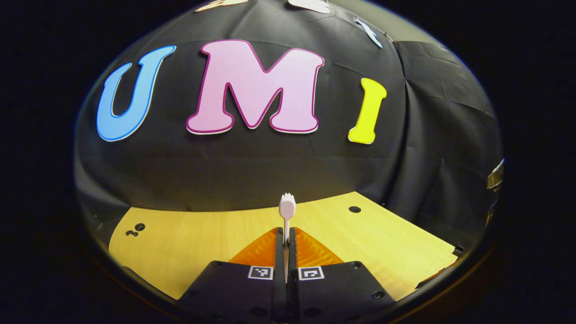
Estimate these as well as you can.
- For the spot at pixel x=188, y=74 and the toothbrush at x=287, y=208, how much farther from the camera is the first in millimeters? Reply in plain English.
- About 98 mm.
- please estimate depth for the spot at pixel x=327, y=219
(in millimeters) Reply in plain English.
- The spot at pixel x=327, y=219 sits about 467 mm away.
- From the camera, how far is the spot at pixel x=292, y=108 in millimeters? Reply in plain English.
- I'd estimate 370 mm.
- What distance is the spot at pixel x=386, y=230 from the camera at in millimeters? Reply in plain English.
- 371 mm from the camera.
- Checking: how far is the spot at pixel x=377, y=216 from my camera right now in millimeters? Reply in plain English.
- I'd say 463 mm.
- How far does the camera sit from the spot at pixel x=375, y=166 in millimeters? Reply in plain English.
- The depth is 632 mm.
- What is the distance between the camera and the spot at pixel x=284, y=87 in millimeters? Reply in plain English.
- The depth is 339 mm.
